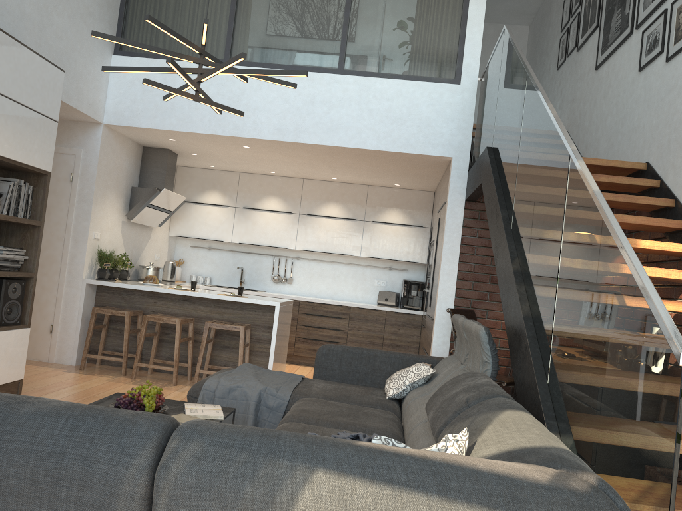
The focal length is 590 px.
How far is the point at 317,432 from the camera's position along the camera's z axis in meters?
2.77

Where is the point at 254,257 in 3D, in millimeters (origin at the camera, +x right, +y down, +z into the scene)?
(-1194, 32, 8116)

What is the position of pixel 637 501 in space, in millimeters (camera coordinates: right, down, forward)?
(740, 614, 1474)

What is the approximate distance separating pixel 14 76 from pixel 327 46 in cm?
286

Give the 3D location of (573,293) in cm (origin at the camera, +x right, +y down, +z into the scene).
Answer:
(85, 14, 216)

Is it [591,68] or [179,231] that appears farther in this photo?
[179,231]

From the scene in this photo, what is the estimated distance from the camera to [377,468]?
1.30 meters

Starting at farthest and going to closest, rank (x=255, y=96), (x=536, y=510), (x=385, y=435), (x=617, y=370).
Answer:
(x=255, y=96)
(x=385, y=435)
(x=617, y=370)
(x=536, y=510)

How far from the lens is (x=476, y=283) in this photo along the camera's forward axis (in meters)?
5.50

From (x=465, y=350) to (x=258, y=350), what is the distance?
8.95ft

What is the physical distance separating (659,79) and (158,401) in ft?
13.5

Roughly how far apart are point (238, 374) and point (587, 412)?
2.48m

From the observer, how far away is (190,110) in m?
5.80

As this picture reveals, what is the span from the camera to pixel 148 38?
5.92 metres

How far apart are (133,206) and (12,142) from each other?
263 centimetres

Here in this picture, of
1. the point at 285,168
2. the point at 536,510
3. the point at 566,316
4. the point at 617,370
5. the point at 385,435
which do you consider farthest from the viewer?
the point at 285,168

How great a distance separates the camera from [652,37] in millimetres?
4575

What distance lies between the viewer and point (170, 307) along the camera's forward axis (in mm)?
5949

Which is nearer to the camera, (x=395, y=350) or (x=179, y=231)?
(x=395, y=350)

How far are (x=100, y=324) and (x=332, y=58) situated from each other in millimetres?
3542

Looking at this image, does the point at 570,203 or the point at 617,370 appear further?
the point at 570,203

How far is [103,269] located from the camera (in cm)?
596

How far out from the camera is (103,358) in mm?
5591
